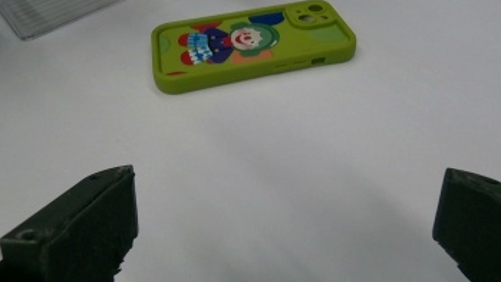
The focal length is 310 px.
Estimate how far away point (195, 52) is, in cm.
23.3
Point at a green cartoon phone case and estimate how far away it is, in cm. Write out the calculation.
Location: (237, 46)
Endpoints: (154, 61), (349, 28)
Size in pixels = √((349 − 154)² + (61 − 28)²) = 198 px
Physical size ≈ 14.8 cm
Distance = focal length × physical size ÷ size in pixels = 310 × 14.8 ÷ 198 = 23.2 cm
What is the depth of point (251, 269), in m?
0.145
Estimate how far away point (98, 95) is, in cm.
22.8
